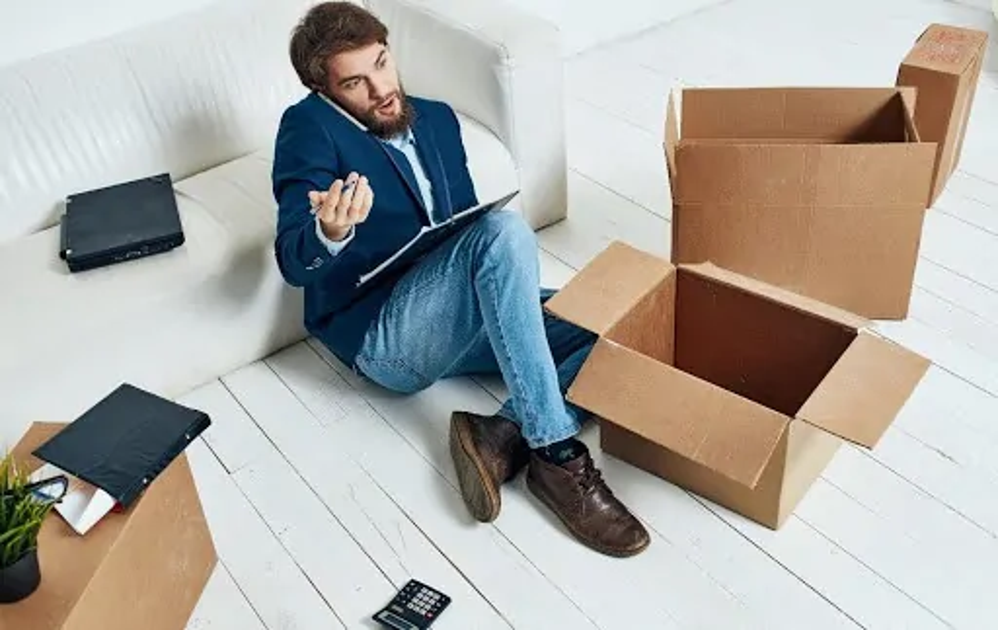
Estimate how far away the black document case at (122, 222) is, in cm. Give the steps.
Edge pixels: (59, 238), (178, 210)
Physical size: about 23.9 cm
Size in pixels = sqrt((178 - 59)^2 + (238 - 210)^2) = 122 px
Focal length: about 1060 px
Distance from the camera = focal length * physical size / size in pixels = 1060 * 23.9 / 122 = 207.7 cm
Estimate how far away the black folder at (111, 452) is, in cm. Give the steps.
Edge pixels: (33, 453), (210, 421)
Physical size: about 26.5 cm
Size in pixels = sqrt((210 - 33)^2 + (453 - 421)^2) = 180 px
Distance from the camera = focal length * physical size / size in pixels = 1060 * 26.5 / 180 = 156.1 cm
